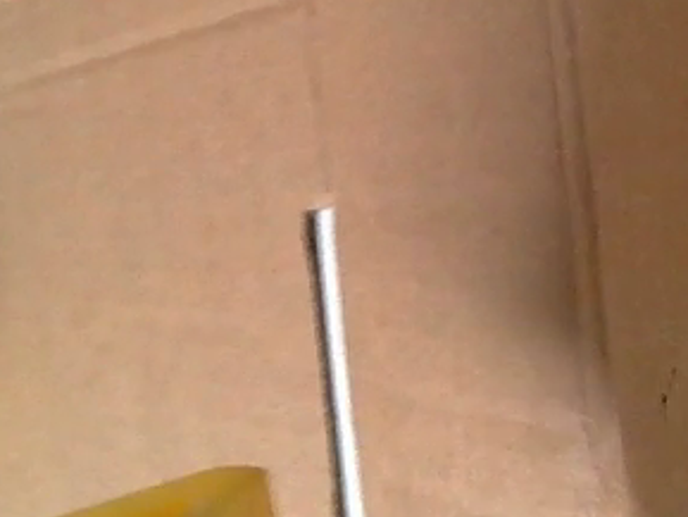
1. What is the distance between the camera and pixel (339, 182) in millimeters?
145 mm
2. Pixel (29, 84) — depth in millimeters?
226 mm
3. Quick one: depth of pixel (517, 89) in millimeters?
114 mm
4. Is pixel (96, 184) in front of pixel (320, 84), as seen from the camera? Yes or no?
no
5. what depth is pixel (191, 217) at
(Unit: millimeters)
179 mm
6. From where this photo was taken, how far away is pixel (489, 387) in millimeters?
126 mm
